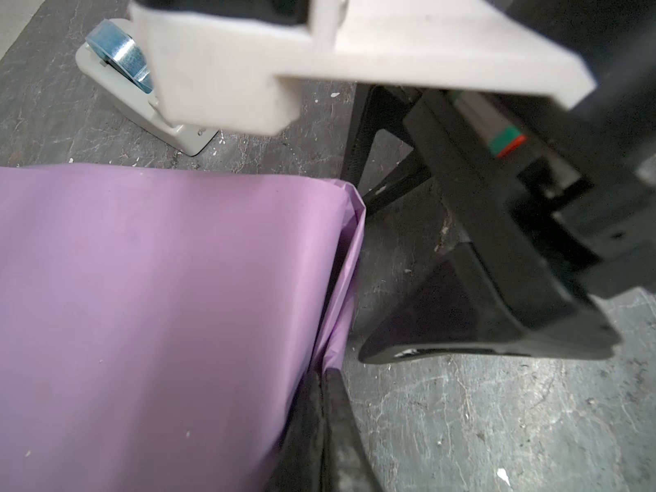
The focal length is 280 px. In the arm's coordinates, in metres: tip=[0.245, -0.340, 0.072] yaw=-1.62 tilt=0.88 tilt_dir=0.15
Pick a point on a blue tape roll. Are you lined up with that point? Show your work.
Blue tape roll: at (109, 42)
Spot straight below the gripper: (322, 392)
Offset right in the image ≈ -0.151 m
Offset up in the image ≈ 0.203 m
Image right, in the arm's axes = (cos(yaw), sin(yaw)) = (cos(-1.62), sin(-1.62)) = (-0.049, -0.999)
Image up, in the arm's axes = (-sin(yaw), cos(yaw)) = (0.999, -0.049)
Move = offset right * image right + offset up * image up = -0.151 * (-0.049, -0.999) + 0.203 * (0.999, -0.049) = (0.210, 0.141) m
New position = tip + move = (0.245, -0.340) + (0.210, 0.141) = (0.455, -0.199) m
Length of the move = sqrt(0.210^2 + 0.141^2) = 0.253 m
Lined up (within 0.02 m)? 0.253 >= 0.02, so no
